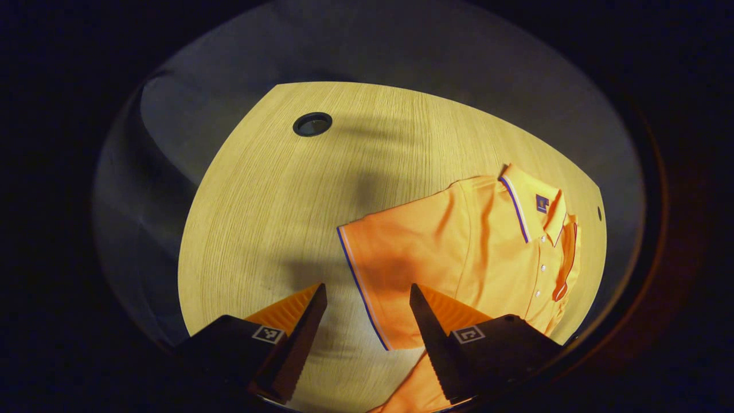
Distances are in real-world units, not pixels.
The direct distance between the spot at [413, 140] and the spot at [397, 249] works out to 15.5 centimetres.
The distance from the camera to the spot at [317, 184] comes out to 19.1 centimetres.
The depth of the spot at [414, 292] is 13.5 centimetres.
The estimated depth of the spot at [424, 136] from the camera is 22.0 centimetres.
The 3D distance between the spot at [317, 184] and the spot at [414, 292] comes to 15.2 centimetres.
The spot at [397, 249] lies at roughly 17.1 centimetres from the camera.
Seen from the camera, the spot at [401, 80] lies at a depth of 24.9 centimetres.
